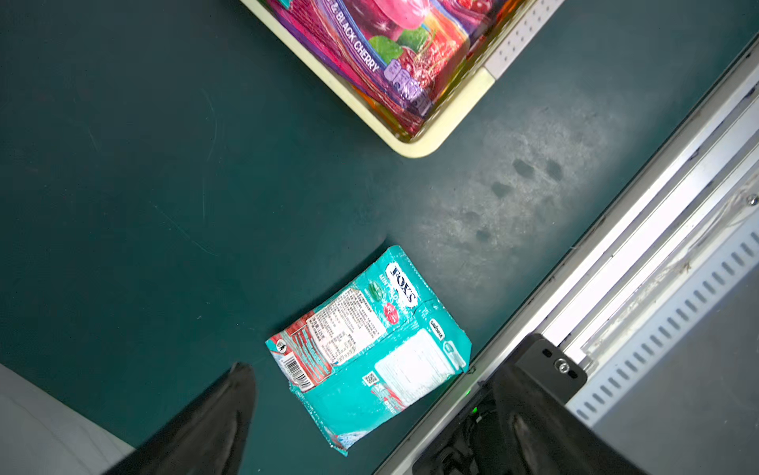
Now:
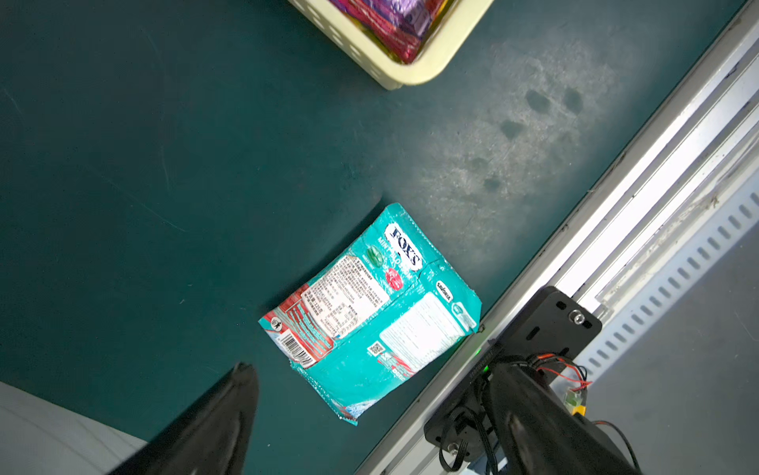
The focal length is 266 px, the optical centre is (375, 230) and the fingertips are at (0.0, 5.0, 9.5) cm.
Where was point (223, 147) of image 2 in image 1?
[254, 186]
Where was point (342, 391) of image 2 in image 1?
[335, 419]
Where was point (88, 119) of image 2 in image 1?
[148, 156]
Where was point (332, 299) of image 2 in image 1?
[334, 327]
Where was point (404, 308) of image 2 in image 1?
[398, 342]
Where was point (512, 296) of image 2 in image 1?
[502, 340]
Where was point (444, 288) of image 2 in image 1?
[437, 326]
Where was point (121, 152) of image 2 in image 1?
[169, 184]
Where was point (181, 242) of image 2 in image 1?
[207, 264]
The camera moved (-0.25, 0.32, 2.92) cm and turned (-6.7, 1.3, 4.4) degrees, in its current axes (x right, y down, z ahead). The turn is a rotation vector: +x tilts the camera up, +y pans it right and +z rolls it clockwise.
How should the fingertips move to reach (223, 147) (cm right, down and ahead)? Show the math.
Same point in image 1: (254, 186)
Lens distortion: small
Corrected for the turn = (254, 186) rotated by (6.7, -1.3, -4.4) degrees = (239, 163)
Parallax in x = 239 - 223 = 16 px
Pixels from centre = 239 - 375 = -136 px
Depth = (focal length × move right - pixels from centre × move ahead) / parallax = (266 × (-0.25) - (-136) × 2.92) / 16 = (-66.5 - (-397.12)) / 16 = 330.62 / 16 = 20.7 cm
Right of the camera ≈ -11.8 cm
Down from the camera ≈ -6.0 cm
From the fingertips = (right, down, depth) - fingertips = (-11.8, -6.0, 20.7) - (0.0, 5.0, 9.5) = (-11.8, -11.0, 11.2) cm
Between the fingers? no
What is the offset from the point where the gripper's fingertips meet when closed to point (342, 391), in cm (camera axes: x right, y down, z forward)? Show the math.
Same point in image 1: (335, 419)
Lens distortion: small, but non-square pixels can throw off triangulation
Estimated depth ≈ 24.3 cm
Right of the camera ≈ -3.0 cm
Down from the camera ≈ 13.8 cm
From the fingertips = (right, down, depth) - fingertips = (-3.0, 13.8, 24.3) - (0.0, 5.0, 9.5) = (-3.0, 8.8, 14.8) cm
Between the fingers? no
